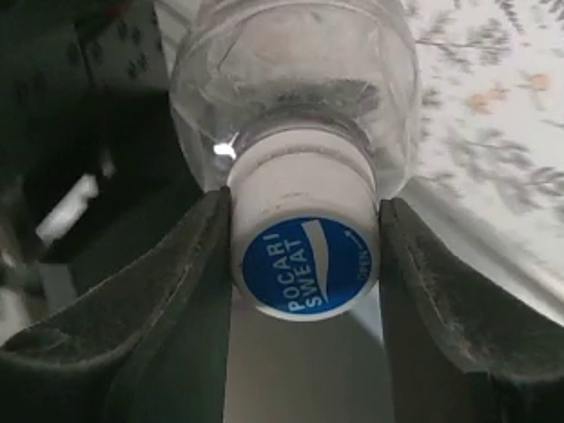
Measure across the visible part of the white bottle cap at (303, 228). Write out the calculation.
Physical span: about 3.7 cm
Endpoints: (300, 129), (307, 319)
Span in the image = sqrt((307 - 300)^2 + (319 - 129)^2) = 190 px
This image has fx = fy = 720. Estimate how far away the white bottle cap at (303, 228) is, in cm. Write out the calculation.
Distance from the camera = focal length * physical span / span in the image = 720 * 3.7 / 190 = 14.0 cm
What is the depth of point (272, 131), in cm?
14.8
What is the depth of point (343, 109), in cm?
15.9
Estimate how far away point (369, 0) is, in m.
0.17
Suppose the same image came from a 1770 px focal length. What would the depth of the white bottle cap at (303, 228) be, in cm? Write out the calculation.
Distance from the camera = focal length * physical span / span in the image = 1770 * 3.7 / 190 = 34.5 cm
